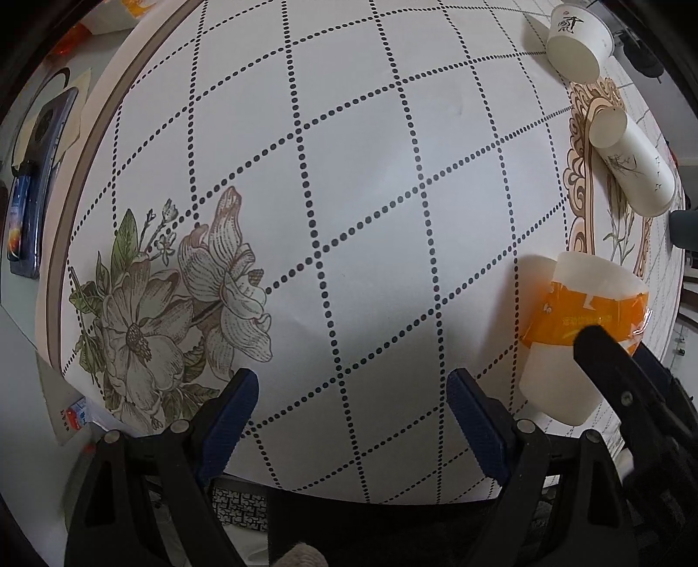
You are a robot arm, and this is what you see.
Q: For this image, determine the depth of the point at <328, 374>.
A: 0.200 metres.
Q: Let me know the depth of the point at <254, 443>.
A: 0.203 metres.
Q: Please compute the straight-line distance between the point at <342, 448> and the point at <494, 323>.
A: 0.176 metres.
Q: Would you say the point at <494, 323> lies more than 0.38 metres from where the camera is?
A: No.
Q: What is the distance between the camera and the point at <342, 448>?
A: 0.215 metres.
